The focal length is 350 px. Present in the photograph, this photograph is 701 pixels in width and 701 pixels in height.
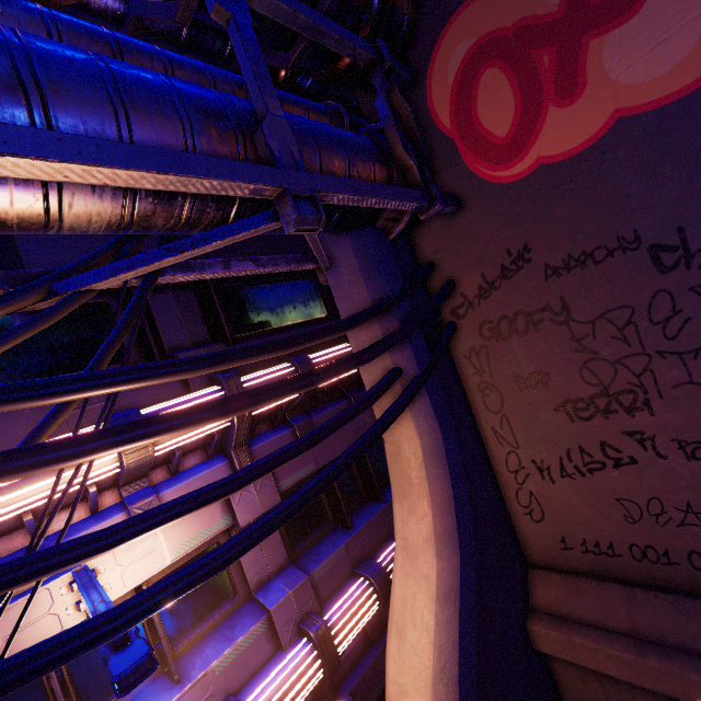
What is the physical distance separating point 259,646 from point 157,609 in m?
4.74

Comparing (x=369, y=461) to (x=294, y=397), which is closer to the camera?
(x=294, y=397)

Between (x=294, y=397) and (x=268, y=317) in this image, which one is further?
(x=268, y=317)

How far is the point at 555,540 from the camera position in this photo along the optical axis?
588cm

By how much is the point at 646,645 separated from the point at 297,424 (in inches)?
255

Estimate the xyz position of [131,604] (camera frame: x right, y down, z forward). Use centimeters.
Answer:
(-147, 171, 236)

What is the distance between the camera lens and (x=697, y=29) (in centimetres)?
360

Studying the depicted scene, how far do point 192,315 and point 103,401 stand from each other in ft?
7.46

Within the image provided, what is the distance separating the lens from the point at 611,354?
4.75 metres

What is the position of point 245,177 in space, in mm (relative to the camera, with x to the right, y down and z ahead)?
(-844, -1392, 2828)

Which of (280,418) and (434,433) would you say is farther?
(280,418)

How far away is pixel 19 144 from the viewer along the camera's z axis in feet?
6.13

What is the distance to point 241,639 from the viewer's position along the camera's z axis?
5.77m

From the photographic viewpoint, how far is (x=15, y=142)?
6.10ft

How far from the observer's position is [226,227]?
3213 mm

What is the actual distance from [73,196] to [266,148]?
61.0 inches

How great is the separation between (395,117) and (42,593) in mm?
8590

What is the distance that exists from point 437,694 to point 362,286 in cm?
523

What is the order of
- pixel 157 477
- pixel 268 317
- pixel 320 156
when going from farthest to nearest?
pixel 268 317 → pixel 157 477 → pixel 320 156

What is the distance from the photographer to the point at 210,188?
8.95 feet

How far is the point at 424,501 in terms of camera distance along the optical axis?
5.07 m

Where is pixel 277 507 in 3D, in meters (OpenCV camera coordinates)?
(-0.67, 1.45, 3.23)

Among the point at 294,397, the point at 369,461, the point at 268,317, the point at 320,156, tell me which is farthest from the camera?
the point at 369,461
